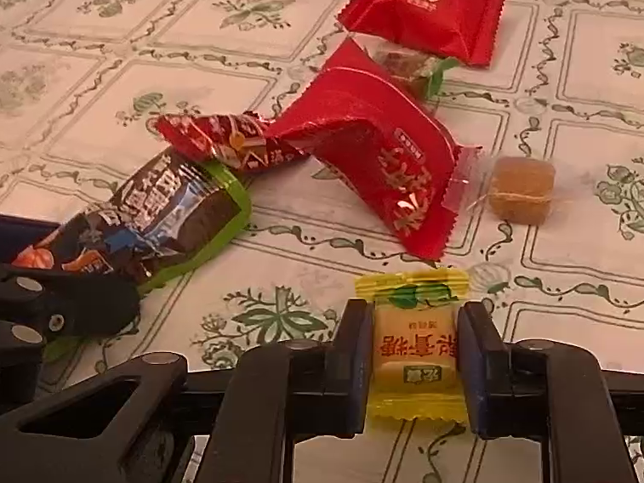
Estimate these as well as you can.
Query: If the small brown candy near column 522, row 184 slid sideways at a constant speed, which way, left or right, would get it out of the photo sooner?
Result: Right.
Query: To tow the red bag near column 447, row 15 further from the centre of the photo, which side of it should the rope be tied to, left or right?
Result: Right.
